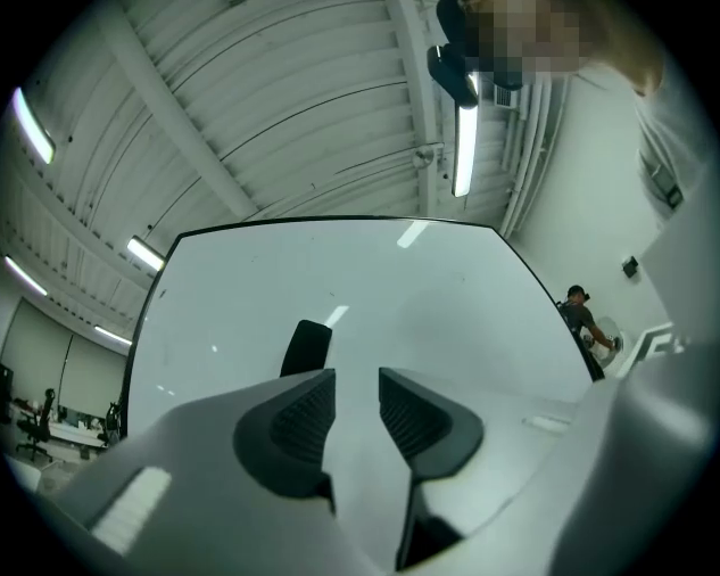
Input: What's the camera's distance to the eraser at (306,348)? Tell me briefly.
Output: It's roughly 0.221 m from the lens.
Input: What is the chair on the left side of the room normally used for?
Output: Sitting at a desk
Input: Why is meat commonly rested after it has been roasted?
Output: Resting allows the meat to retain more of its juices when it is carved.
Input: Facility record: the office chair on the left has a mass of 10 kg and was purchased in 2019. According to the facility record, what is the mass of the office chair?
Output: The office chair has a mass of 10 kg.
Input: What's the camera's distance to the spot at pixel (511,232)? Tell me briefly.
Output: The depth is 1.803 m.
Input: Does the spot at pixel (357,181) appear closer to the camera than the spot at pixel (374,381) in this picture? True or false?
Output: false
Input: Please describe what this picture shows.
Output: A wide-angle view from a gripper shows its two dark-padded jaws in front of a large, glossy white panel with a dark border, inside a room with long ceiling lights and a person in the background on the right.
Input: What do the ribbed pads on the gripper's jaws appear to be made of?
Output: The ribbed pads appear to be made of black rubber or a similar flexible plastic.
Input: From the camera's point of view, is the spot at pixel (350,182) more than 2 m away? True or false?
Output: false
